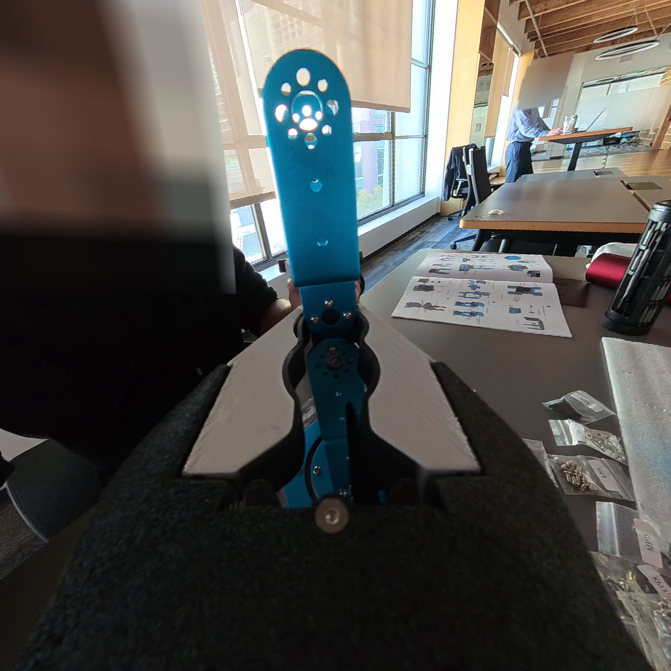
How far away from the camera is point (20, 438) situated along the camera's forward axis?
3.171 ft

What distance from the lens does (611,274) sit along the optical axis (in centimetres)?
53.3

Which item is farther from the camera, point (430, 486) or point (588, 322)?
point (588, 322)

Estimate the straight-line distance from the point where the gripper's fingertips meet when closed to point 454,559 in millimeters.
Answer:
120

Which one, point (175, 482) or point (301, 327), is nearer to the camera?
point (175, 482)

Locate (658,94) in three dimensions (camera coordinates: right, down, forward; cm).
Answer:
(502.7, -375.9, 438.5)

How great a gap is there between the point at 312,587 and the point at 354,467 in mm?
102

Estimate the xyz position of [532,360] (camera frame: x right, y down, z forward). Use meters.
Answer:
(0.283, 0.036, 0.405)

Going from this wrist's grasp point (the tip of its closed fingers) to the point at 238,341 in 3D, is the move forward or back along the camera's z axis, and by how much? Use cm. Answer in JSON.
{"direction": "forward", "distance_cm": 36.0}

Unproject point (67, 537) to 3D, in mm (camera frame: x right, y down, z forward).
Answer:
(-251, 190, 264)

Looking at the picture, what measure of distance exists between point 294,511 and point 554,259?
891 millimetres

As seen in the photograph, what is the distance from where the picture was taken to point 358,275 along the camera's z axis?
11.0 centimetres

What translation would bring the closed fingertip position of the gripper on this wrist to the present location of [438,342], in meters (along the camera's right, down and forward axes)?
(0.171, 0.026, 0.315)

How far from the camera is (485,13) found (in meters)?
3.53

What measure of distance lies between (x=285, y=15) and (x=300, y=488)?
261.9cm

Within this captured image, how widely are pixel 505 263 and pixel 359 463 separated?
735mm

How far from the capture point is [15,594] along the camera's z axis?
0.756 feet

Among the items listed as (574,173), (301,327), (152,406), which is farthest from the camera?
(574,173)

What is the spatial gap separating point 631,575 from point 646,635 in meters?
0.03

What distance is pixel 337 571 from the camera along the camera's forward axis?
4.5cm

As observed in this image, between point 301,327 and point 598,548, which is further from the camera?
point 598,548

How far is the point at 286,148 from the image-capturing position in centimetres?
8.5

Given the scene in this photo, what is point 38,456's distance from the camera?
44.0 cm

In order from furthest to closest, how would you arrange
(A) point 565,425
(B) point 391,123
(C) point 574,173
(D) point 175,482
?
1. (B) point 391,123
2. (C) point 574,173
3. (A) point 565,425
4. (D) point 175,482

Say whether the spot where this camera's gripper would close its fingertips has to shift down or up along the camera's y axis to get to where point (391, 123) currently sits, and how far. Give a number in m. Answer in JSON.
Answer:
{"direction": "up", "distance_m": 2.591}

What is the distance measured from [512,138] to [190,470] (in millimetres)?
4698

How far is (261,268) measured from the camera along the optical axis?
2.25 metres
